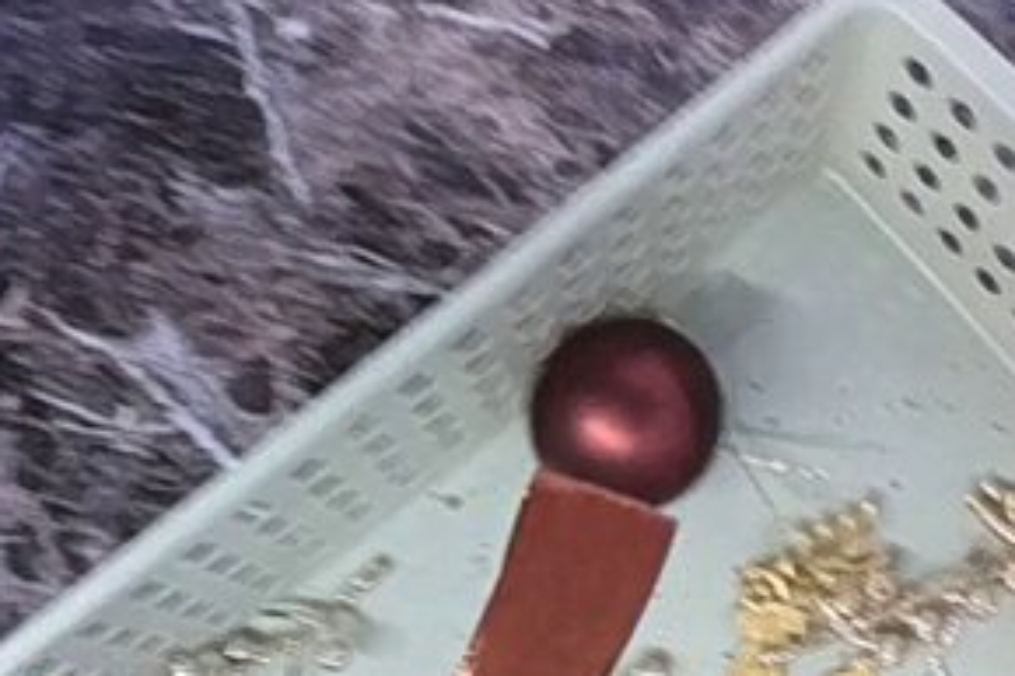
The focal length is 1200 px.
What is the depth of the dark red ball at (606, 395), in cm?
28.4
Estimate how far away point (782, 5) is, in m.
0.350
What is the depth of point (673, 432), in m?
0.270
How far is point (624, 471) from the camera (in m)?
0.272
